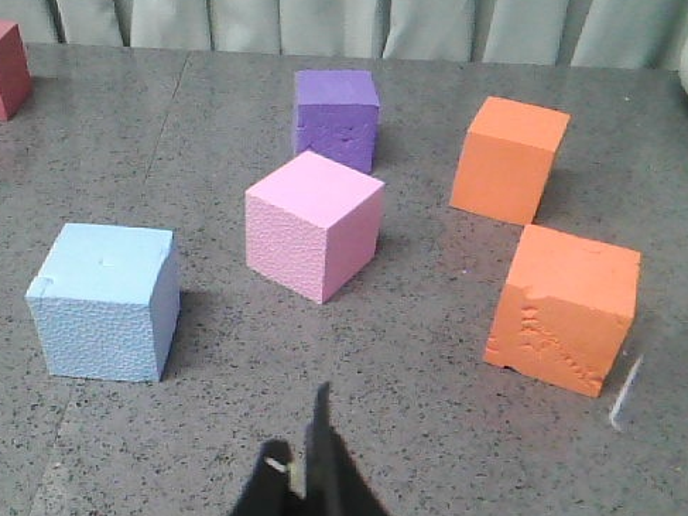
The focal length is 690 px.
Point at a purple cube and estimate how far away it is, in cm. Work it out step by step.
Pixel: (338, 105)
Edges: (294, 117), (378, 122)
Size in the image = √((378 - 294)² + (122 - 117)²) = 84 px
Actual size ≈ 6.1 cm
Depth = focal length × actual size / size in the image = 690 × 6.1 / 84 = 50.1 cm
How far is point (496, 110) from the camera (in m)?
0.489
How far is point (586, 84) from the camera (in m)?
0.669
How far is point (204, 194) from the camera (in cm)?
51.3
